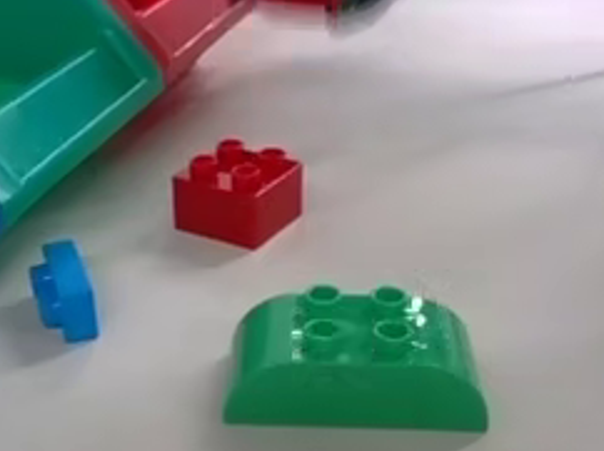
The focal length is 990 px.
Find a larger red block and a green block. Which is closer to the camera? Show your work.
Larger red block: pixel (238, 198), depth: about 31.3 cm
Green block: pixel (328, 360), depth: about 23.1 cm
Compare the depths: 23.1 < 31.3
Closer: green block
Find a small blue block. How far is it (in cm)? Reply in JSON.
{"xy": [61, 285], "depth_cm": 27.0}
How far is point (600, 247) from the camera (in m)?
0.308
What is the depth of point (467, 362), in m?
0.236
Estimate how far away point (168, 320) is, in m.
0.282
